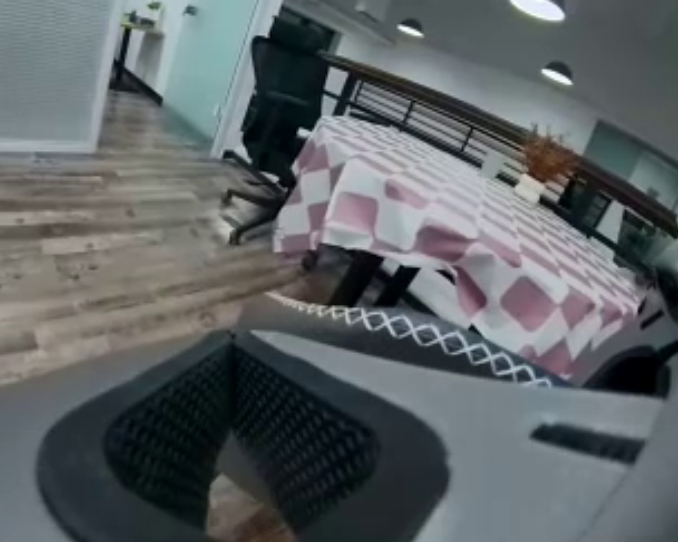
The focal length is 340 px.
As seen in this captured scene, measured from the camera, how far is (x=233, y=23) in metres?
1.857

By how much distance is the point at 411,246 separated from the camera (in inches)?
22.51

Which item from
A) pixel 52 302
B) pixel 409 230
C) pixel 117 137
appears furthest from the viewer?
pixel 117 137

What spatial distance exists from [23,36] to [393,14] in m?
6.516

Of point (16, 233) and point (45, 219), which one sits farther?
point (45, 219)

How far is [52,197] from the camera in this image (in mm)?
1120

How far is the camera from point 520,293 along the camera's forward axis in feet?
1.843

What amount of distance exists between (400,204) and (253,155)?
42.90 inches

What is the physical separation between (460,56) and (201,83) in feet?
16.470

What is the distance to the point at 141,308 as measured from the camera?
1013 millimetres

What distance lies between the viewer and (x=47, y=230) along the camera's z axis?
0.990 metres

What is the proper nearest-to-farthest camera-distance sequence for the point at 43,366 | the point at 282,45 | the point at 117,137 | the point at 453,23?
the point at 43,366, the point at 282,45, the point at 117,137, the point at 453,23

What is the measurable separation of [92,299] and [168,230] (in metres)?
0.541

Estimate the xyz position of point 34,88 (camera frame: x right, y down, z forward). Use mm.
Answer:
(-1472, -838, 1034)

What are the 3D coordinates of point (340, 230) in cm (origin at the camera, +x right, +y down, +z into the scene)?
(0.3, -7.4, 64.4)

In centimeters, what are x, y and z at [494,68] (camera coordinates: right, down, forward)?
(281.9, -316.5, 507.4)

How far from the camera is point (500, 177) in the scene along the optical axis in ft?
4.206

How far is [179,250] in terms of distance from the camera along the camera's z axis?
4.342 ft

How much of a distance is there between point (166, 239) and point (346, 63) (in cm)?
144.7

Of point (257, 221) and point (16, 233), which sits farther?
point (257, 221)

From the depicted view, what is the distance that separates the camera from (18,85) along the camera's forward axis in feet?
3.158

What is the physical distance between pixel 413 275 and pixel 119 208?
4.335 ft

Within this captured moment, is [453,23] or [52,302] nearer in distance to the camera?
[52,302]
